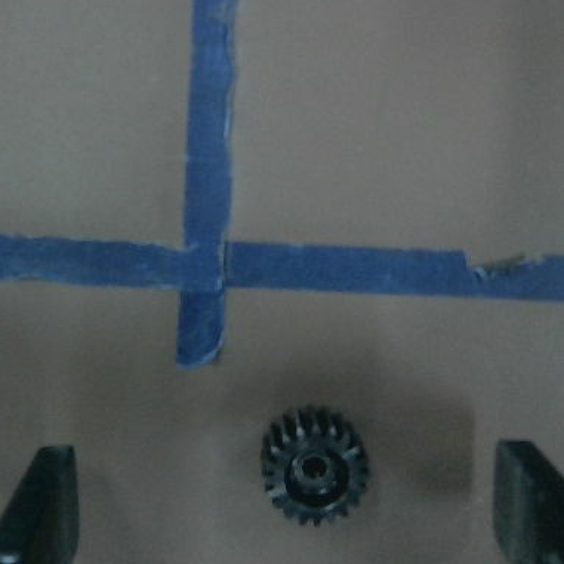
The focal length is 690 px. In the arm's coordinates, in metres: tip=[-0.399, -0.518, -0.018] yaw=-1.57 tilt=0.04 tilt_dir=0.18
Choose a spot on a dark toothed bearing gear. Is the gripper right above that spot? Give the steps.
Dark toothed bearing gear: pixel (316, 467)
Going straight down, the gripper lands at: (280, 457)
Offset right in the image ≈ 0.007 m
Offset up in the image ≈ 0.004 m
Image right, in the arm's axes = (cos(yaw), sin(yaw)) = (cos(-1.57), sin(-1.57)) = (0.001, -1.000)
Image up, in the arm's axes = (-sin(yaw), cos(yaw)) = (1.000, 0.001)
Move = offset right · image right + offset up · image up = 0.007 · (0.001, -1.000) + 0.004 · (1.000, 0.001) = (0.004, -0.007) m
Goal = tip + move = (-0.399, -0.518) + (0.004, -0.007) = (-0.395, -0.525) m
Distance to move = √(0.004² + (-0.007)²) = 0.008 m
Lined up (within 0.02 m)? 0.008 < 0.02, so yes
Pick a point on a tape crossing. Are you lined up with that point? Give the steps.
Tape crossing: pixel (206, 261)
Going straight down, the gripper lands at: (280, 457)
Offset right in the image ≈ -0.015 m
Offset up in the image ≈ 0.048 m
Image right, in the arm's axes = (cos(yaw), sin(yaw)) = (cos(-1.57), sin(-1.57)) = (0.001, -1.000)
Image up, in the arm's axes = (-sin(yaw), cos(yaw)) = (1.000, 0.001)
Move = offset right · image right + offset up · image up = -0.015 · (0.001, -1.000) + 0.048 · (1.000, 0.001) = (0.048, 0.015) m
Goal = tip + move = (-0.399, -0.518) + (0.048, 0.015) = (-0.351, -0.503) m
Distance to move = √(0.048² + 0.015²) = 0.050 m
Lined up (within 0.02 m)? 0.050 ≥ 0.02, so no
